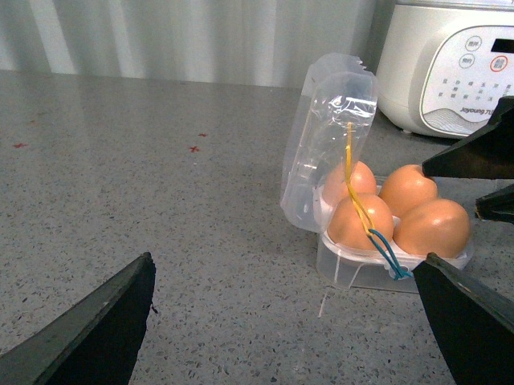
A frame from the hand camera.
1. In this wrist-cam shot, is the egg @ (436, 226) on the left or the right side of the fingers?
right
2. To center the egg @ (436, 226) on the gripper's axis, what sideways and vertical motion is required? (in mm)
right: 105 and down: 47
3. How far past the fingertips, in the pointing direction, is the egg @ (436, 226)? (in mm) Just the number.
87
